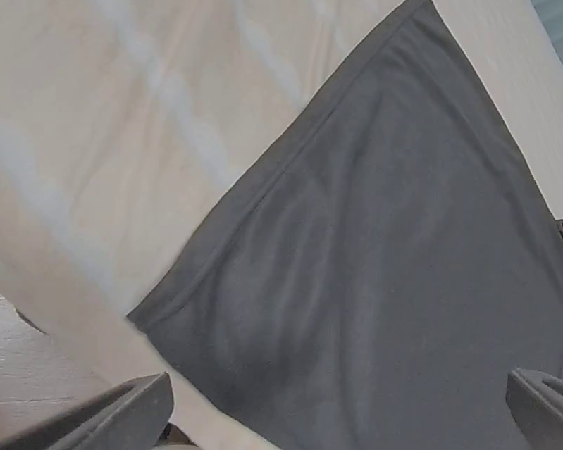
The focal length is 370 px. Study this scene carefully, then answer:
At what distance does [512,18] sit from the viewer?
0.63 meters

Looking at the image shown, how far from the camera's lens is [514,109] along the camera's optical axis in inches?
17.79

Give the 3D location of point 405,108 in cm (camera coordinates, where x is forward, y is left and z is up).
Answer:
(26.8, -9.7, 9.3)

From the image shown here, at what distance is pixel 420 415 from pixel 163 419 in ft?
0.61

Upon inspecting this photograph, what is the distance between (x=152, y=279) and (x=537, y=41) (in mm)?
1098

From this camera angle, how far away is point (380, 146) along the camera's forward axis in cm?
23.8

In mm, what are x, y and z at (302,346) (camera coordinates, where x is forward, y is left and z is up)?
(178, -10, -60)

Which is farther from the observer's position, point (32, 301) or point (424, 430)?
point (424, 430)

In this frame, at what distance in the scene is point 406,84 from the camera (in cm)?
27.8

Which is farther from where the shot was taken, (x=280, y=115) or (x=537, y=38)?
(x=537, y=38)

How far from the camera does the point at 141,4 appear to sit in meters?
0.16

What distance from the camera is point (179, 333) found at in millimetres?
148

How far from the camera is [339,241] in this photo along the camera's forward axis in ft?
0.66

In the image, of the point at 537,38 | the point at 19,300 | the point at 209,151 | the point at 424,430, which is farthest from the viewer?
the point at 537,38

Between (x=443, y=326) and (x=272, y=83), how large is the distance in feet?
0.67

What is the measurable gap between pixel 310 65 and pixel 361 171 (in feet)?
0.26

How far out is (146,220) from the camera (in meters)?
0.15

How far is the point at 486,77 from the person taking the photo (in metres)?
0.41

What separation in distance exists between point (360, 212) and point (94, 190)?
14.3cm

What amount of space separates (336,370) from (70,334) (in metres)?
0.13

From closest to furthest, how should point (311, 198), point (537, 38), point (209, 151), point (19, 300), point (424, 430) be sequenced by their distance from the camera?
1. point (19, 300)
2. point (209, 151)
3. point (311, 198)
4. point (424, 430)
5. point (537, 38)

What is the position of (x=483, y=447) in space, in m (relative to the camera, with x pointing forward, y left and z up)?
(0.250, -0.162, -0.191)

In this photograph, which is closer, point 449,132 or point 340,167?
point 340,167
